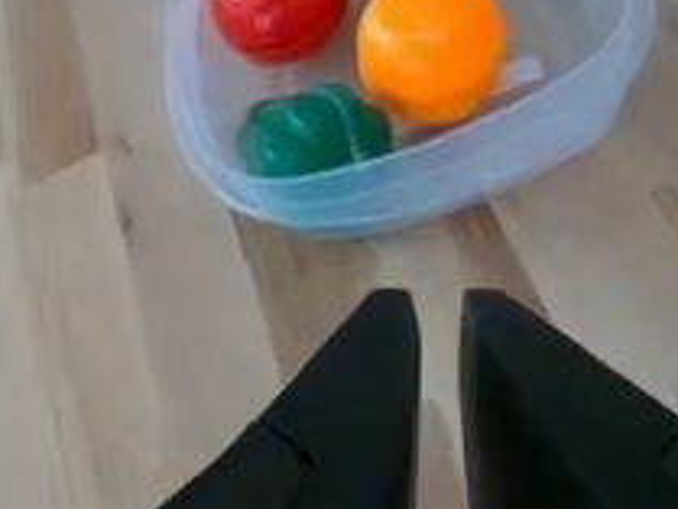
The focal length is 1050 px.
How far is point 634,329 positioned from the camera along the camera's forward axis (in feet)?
1.049

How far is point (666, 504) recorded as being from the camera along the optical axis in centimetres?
6.5

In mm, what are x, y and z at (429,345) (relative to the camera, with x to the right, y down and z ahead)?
(29, 28, 340)

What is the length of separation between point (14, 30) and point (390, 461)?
0.472m

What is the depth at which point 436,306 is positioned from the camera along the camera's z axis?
346 millimetres

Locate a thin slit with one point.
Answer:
(436, 322)

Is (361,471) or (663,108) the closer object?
(361,471)

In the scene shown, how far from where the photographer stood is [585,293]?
331 mm

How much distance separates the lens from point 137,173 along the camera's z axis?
423 mm

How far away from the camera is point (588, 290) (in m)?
0.331

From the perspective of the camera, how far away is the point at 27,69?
48.0cm

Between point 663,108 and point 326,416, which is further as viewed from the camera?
point 663,108

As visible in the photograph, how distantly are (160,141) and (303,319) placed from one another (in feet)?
0.371

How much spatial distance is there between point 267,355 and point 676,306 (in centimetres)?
13.3

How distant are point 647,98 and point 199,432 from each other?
190mm

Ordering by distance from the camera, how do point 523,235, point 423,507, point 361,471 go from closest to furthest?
point 361,471 < point 423,507 < point 523,235

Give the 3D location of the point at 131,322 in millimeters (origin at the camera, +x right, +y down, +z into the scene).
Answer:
(-75, 24, 384)

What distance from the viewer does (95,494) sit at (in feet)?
1.155
